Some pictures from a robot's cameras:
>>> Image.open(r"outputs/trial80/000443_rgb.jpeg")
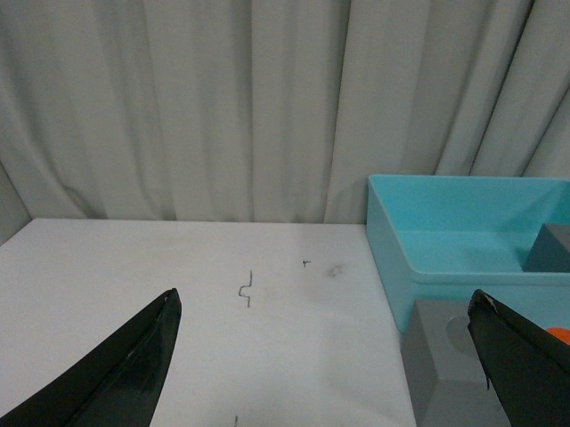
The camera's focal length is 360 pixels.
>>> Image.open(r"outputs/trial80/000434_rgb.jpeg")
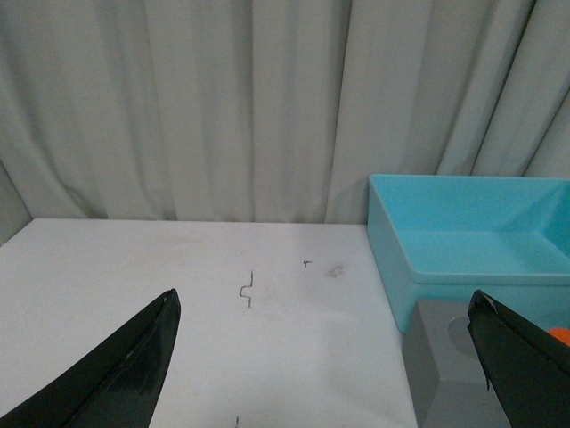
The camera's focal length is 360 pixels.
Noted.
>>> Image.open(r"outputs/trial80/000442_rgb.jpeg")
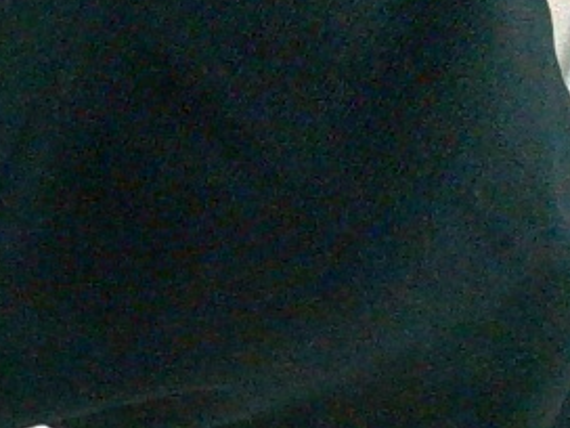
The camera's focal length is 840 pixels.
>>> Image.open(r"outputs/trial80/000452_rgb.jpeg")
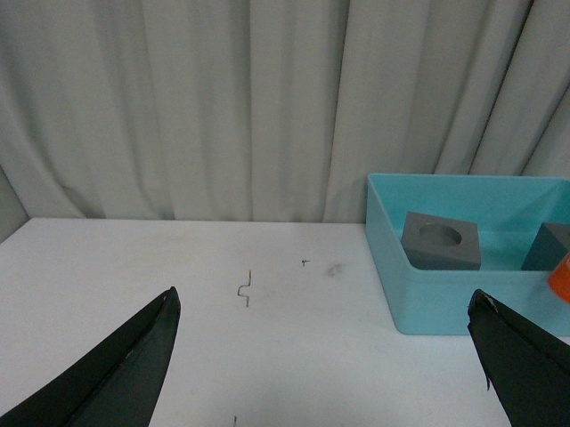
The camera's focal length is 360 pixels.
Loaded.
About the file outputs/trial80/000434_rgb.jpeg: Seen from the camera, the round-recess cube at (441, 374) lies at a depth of 27.7 cm.
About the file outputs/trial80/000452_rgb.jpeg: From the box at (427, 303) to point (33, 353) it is 43.0 cm.
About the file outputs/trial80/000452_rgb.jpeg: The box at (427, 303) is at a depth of 37.3 cm.
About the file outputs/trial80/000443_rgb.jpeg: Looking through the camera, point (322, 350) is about 39.2 cm away.
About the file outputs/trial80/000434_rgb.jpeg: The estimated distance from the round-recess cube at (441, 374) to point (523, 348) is 22.8 cm.
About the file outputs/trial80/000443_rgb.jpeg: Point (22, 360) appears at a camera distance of 37.8 cm.
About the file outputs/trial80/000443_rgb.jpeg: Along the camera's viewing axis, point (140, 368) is 7.8 cm out.
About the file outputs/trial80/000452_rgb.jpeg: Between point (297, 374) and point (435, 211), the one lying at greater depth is point (435, 211).
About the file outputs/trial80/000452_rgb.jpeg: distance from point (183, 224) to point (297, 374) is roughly 33.7 cm
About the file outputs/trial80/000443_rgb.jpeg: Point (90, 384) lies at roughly 6.5 cm from the camera.
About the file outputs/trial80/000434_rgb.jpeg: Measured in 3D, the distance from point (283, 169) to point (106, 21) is 29.8 cm.
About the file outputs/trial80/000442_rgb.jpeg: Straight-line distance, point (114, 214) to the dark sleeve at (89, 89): 1.4 cm.
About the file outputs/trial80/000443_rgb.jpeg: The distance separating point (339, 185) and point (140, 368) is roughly 50.7 cm.
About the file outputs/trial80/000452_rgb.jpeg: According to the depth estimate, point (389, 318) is 43.3 cm from the camera.
